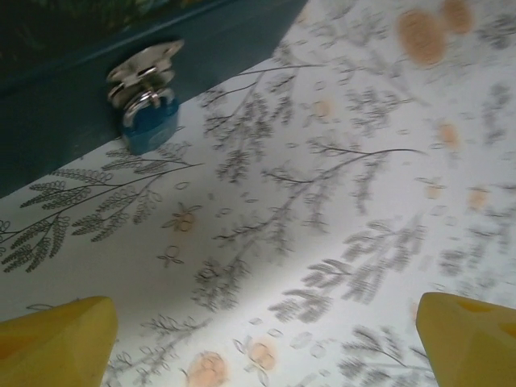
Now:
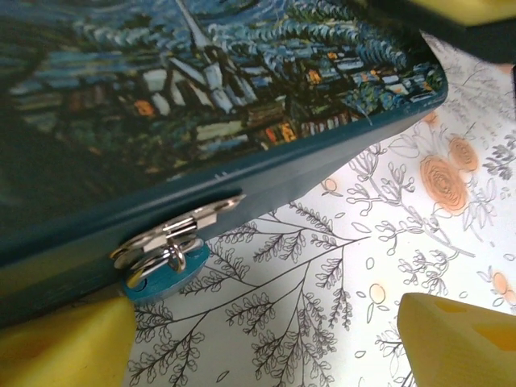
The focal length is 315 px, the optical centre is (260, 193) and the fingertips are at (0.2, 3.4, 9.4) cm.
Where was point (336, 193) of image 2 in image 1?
[302, 23]
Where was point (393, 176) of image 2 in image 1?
[367, 20]
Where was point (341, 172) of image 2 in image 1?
[311, 7]
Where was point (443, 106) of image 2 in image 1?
out of view
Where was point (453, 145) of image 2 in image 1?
[448, 4]
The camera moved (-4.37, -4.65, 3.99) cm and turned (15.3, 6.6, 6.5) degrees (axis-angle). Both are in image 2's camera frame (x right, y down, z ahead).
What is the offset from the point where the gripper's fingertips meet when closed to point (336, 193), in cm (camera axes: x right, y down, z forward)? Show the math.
Same point in image 1: (302, 23)
Lens distortion: small
Corrected for the turn = (302, 23) rotated by (-15.3, -6.6, -6.5) degrees = (250, 119)
Shift in x = 250 - 336 = -86 px
Pixels from centre = 250 - 260 = -10 px
Depth = (focal length * move right - pixels from centre * move ahead) / shift = (315 * (-4.37) - (-10) * 3.99) / (-86) = (-1376.55 - (-39.9)) / (-86) = -1336.65 / (-86) = 15.5 cm
Right of the camera = (x - centre x) * depth / focal length = (336 - 260) * 15.5 / 315 = 3.7 cm
Down from the camera = (y - centre y) * depth / focal length = (193 - 193) * 15.5 / 315 = 0.0 cm
From the fingertips = (right, down, depth) - fingertips = (3.7, 0.0, 15.5) - (0.2, 3.4, 9.4) = (3.5, -3.4, 6.1) cm
Between the fingers? no
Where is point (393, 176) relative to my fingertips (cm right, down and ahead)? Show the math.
Same point in image 1: (367, 20)
Lens distortion: small
Corrected for the turn = (367, 20) rotated by (-15.3, -6.6, -6.5) degrees = (306, 113)
Shift in x = 306 - 393 = -87 px
Pixels from centre = 306 - 260 = 46 px
Depth = (focal length * move right - pixels from centre * move ahead) / shift = (315 * (-4.37) - 46 * 3.99) / (-87) = (-1376.55 - 183.54) / (-87) = -1560.09 / (-87) = 17.9 cm
Right of the camera = (x - centre x) * depth / focal length = (393 - 260) * 17.9 / 315 = 7.6 cm
Down from the camera = (y - centre y) * depth / focal length = (176 - 193) * 17.9 / 315 = -1.0 cm
From the fingertips = (right, down, depth) - fingertips = (7.6, -1.0, 17.9) - (0.2, 3.4, 9.4) = (7.4, -4.4, 8.5) cm
Between the fingers? no
